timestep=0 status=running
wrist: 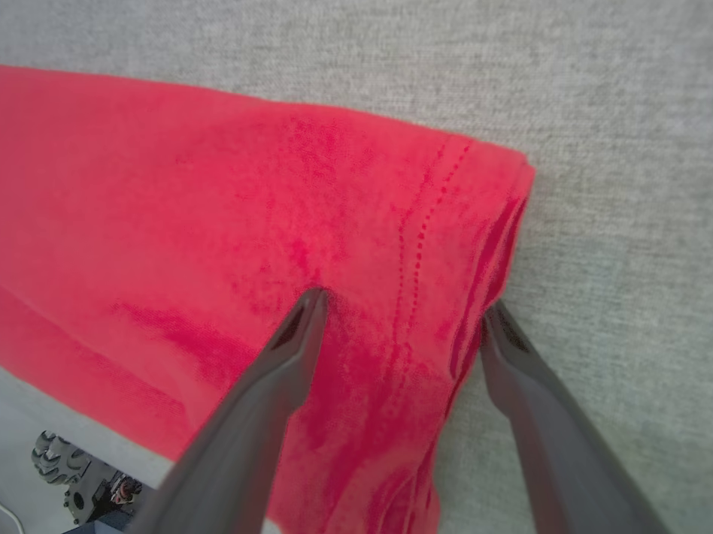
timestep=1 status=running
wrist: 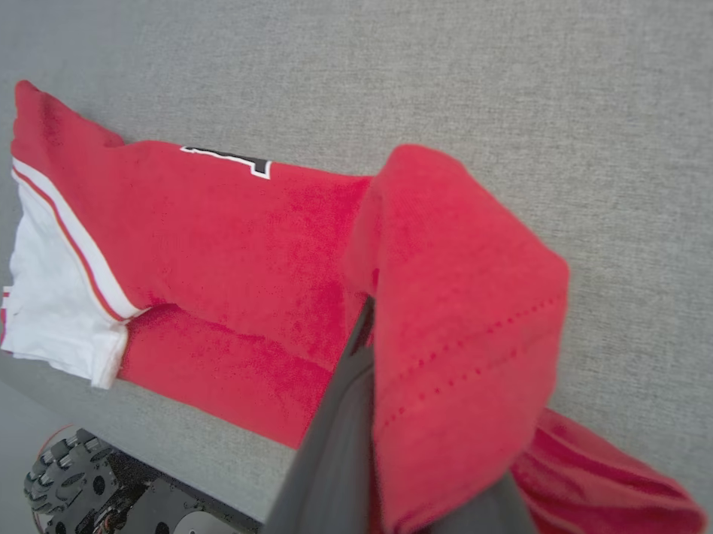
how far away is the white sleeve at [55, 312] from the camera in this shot ~24.4 cm
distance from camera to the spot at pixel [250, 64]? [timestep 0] ~11.1 cm
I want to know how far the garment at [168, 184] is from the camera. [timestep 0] ~12.5 cm
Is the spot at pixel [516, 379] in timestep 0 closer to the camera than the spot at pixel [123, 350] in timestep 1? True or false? true
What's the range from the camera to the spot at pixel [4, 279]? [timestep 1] ~31.0 cm
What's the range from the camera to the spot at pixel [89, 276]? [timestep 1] ~21.5 cm
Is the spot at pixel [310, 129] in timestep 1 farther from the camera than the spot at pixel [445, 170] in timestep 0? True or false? true
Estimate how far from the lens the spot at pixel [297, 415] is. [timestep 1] ~18.2 cm
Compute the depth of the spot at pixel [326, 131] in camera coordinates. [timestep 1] ~19.7 cm
